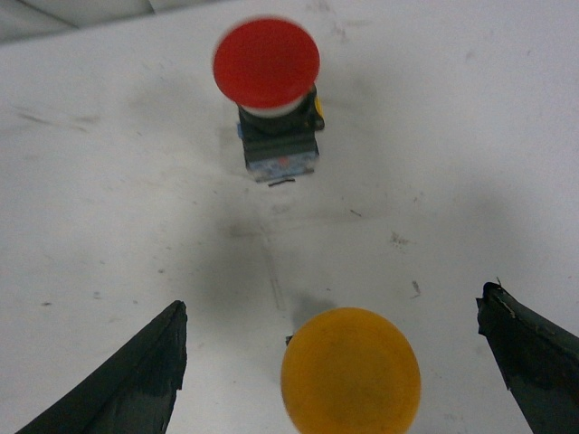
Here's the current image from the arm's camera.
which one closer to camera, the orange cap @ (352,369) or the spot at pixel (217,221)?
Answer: the orange cap @ (352,369)
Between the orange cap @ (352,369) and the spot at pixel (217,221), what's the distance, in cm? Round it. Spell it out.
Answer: twelve centimetres
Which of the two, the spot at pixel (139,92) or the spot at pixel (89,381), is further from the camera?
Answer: the spot at pixel (139,92)
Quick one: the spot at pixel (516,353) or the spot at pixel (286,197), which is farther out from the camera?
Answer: the spot at pixel (286,197)
